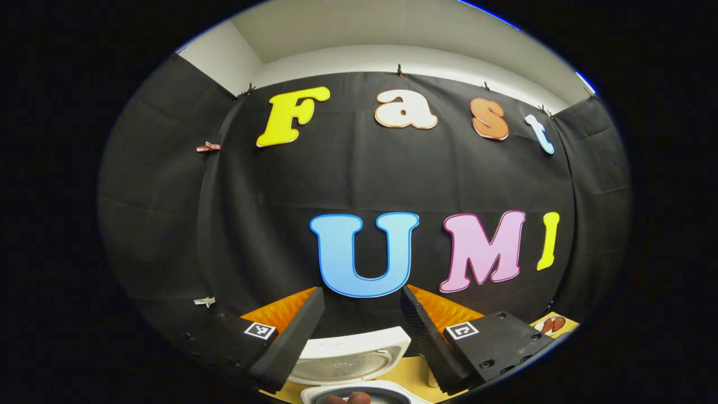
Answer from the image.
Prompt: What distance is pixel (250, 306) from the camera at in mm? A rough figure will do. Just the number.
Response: 486

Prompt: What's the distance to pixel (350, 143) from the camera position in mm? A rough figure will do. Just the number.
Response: 558

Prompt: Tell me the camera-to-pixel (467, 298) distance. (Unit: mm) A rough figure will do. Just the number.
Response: 450

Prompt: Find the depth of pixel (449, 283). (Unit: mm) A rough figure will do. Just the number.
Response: 468

